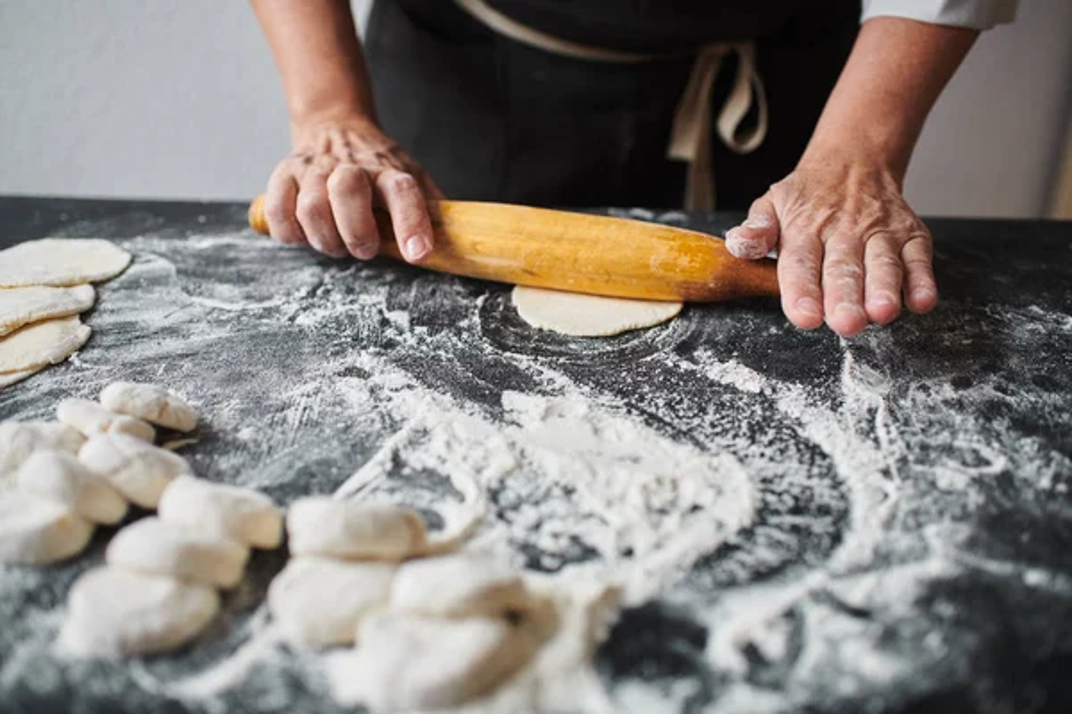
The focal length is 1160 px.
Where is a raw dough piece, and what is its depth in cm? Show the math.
Pixel: (426, 661)
Edge pixels: (329, 675), (535, 647)
Size in pixels = √((535 - 329)² + (675 - 647)²) = 208 px
Actual size ≈ 7.5 cm
Distance from the camera = focal length · actual size / size in pixels = 1160 · 7.5 / 208 = 41.8 cm
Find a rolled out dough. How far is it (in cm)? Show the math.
Pixel: (588, 313)
Edge pixels: (515, 306), (674, 316)
Size in pixels = √((674 - 515)² + (316 - 306)²) = 159 px
Actual size ≈ 8.7 cm
Distance from the camera = focal length · actual size / size in pixels = 1160 · 8.7 / 159 = 63.5 cm
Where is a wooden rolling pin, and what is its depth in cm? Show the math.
Pixel: (577, 254)
Edge pixels: (252, 211), (774, 279)
Size in pixels = √((774 - 252)² + (279 - 211)²) = 526 px
Actual size ≈ 28.9 cm
Distance from the camera = focal length · actual size / size in pixels = 1160 · 28.9 / 526 = 63.7 cm
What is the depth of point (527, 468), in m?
0.516
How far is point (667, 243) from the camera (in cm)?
63.2
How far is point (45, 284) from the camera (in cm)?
65.2
